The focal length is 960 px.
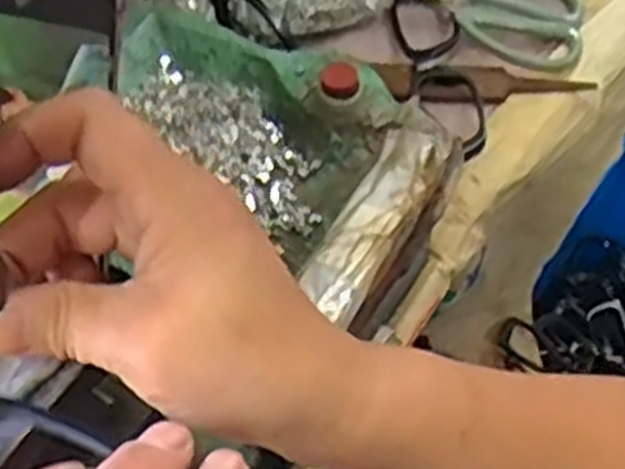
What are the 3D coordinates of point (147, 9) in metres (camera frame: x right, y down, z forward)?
(-0.088, -0.120, 0.529)

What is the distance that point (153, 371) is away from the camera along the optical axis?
0.823 ft

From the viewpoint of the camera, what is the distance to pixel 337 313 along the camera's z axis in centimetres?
42.3

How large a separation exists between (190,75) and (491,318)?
0.435 meters

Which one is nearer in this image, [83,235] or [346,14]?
[83,235]

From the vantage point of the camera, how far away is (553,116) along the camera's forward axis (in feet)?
1.874

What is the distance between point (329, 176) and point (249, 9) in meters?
0.132

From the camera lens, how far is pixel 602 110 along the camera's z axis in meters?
0.599

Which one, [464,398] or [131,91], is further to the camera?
[131,91]

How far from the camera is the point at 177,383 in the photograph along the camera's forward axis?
9.91 inches

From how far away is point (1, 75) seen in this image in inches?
15.67

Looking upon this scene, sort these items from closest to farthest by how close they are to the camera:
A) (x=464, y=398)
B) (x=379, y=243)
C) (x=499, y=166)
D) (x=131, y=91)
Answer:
(x=464, y=398) < (x=379, y=243) < (x=131, y=91) < (x=499, y=166)

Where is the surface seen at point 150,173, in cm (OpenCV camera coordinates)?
(-4.3, -1.6, 25.8)

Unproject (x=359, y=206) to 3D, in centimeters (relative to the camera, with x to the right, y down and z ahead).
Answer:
(2.2, -1.3, 45.8)

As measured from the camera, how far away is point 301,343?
260 mm

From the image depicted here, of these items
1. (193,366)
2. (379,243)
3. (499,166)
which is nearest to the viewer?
(193,366)

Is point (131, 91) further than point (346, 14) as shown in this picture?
No

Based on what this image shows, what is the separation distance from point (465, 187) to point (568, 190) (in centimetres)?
16.0

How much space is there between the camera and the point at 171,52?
0.517m

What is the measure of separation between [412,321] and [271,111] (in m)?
0.131

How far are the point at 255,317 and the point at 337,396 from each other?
1.29 inches

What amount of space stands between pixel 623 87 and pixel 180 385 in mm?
469

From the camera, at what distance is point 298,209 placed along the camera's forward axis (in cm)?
46.3
